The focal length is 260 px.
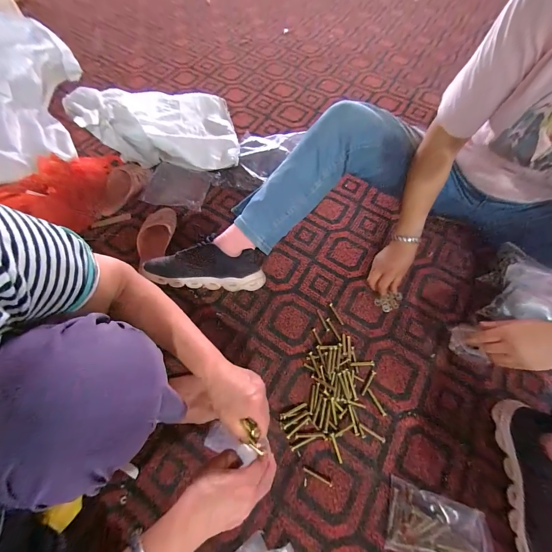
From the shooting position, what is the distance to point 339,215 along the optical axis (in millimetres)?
720

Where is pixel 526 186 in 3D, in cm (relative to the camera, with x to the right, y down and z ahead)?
(51.2, -18.4, 52.6)

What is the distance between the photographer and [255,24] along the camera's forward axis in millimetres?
1233

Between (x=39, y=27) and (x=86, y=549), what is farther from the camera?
(x=39, y=27)

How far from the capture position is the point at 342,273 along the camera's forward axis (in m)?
0.64

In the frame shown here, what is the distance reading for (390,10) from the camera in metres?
1.30

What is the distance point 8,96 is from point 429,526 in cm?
126.9

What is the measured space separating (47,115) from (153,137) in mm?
447

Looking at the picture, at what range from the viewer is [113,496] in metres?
0.43

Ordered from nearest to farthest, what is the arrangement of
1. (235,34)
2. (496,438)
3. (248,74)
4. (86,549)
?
(86,549) → (496,438) → (248,74) → (235,34)

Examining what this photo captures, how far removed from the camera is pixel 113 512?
419mm

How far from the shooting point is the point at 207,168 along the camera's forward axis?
2.245 feet

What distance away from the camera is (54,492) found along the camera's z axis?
0.18 m

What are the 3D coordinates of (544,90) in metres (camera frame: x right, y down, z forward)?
(0.402, -0.278, 0.385)

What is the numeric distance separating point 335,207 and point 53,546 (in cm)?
84.5

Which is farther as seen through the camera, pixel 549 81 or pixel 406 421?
pixel 406 421

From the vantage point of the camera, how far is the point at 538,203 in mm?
532

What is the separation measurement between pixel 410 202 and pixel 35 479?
0.72m

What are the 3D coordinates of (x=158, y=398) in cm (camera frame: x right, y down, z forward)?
(-10.3, 10.8, 22.7)

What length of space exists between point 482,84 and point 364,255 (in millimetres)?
373

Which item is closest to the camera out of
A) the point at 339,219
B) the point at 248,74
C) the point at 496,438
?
the point at 496,438

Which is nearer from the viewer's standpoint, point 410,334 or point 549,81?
point 549,81

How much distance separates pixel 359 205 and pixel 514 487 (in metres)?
0.66
